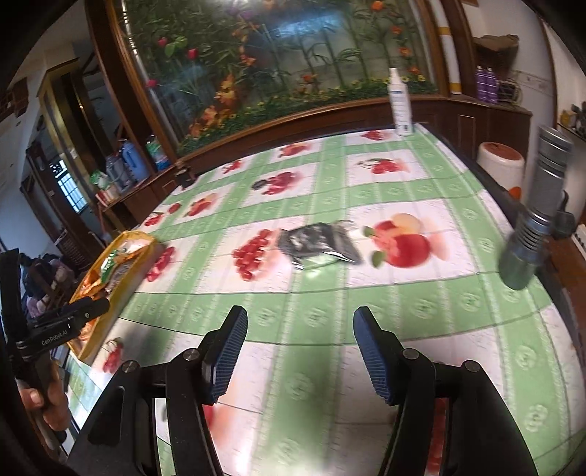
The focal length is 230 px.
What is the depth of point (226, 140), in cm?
119.9
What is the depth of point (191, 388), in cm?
5.7
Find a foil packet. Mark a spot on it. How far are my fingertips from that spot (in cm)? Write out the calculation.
Where the fingertips would meet: at (300, 314), depth: about 12.9 cm
Foil packet: at (319, 244), depth: about 23.8 cm
Forward = object depth - fingertip depth = 23.8 - 12.9 = 10.9 cm
Right of the fingertips: about 2.0 cm
Down from the fingertips: about -4.5 cm
Straight-line distance = sqrt(forward^2 + right^2 + down^2) = sqrt(10.9^2 + 2.0^2 + (-4.5)^2) = 12.0 cm
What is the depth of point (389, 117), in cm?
100.4
